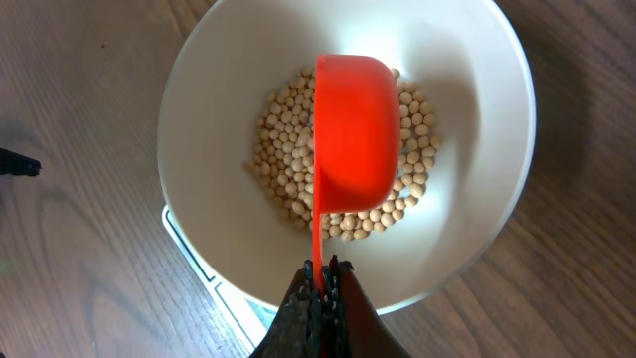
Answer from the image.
[request] Distance from camera to the spot at column 103, row 154 minus distance to the bowl located at column 215, row 89: what is it?
[reply] approx. 127 millimetres
[request] How far into the scene is the scoop located at column 355, row 129, counting from the camera?
[reply] approx. 103 millimetres
[request] From the camera, how far is the beans located at column 288, row 158?
[reply] approx. 203 millimetres
[request] Does the spot at column 219, row 114 appear closer to the camera than the spot at column 412, row 253 in this picture?
[reply] no
[request] what is the distance from camera to the spot at column 382, row 35 minus the distance to the spot at column 309, row 273
[reply] approx. 96 millimetres
[request] Give me the depth of the spot at column 454, row 149.
[reply] approx. 169 millimetres
[request] Check whether the distance from the camera to the spot at column 486, row 157 exceeds 70 millimetres.
[reply] yes
